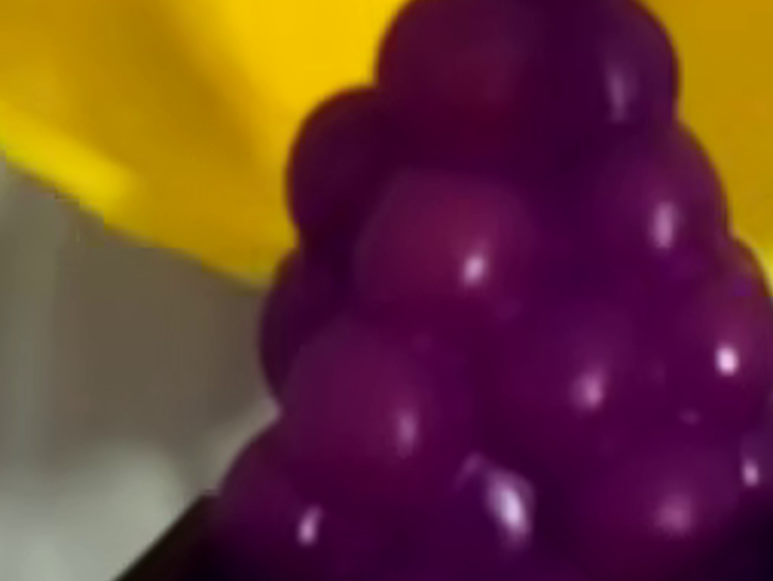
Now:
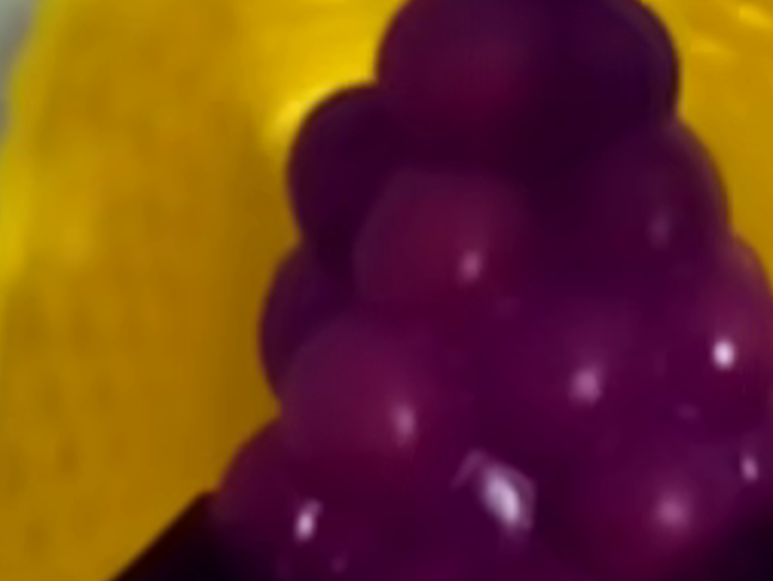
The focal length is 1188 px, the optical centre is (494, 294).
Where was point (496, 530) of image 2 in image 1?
moved
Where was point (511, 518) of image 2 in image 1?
moved
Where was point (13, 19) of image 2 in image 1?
out of view
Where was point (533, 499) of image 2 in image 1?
moved
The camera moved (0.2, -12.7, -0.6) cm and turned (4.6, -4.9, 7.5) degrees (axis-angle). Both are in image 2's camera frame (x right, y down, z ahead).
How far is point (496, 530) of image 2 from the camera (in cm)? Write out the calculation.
In image 1: it moved, so can't triangulate
Estimated depth ≈ 11.1 cm
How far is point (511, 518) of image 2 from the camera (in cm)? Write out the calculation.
In image 1: it moved, so can't triangulate
Estimated depth ≈ 11.2 cm
